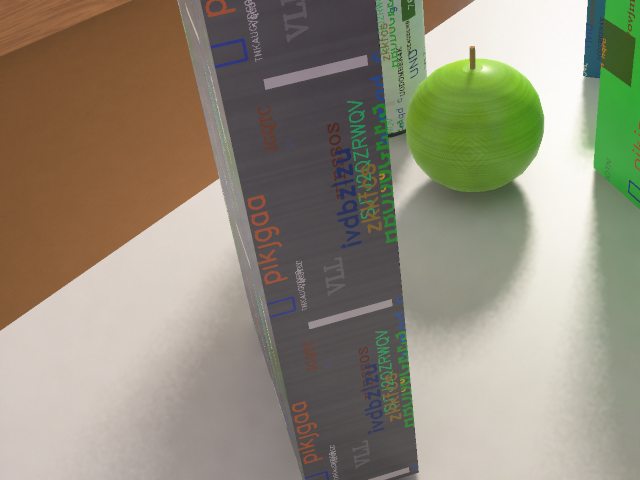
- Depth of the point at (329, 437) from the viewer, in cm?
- 26.5 centimeters
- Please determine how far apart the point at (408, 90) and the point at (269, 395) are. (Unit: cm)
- 19.2 centimeters
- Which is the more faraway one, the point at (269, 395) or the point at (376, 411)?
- The point at (269, 395)
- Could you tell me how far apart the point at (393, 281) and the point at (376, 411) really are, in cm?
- 5.0 centimeters
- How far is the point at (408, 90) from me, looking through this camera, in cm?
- 44.4 centimeters
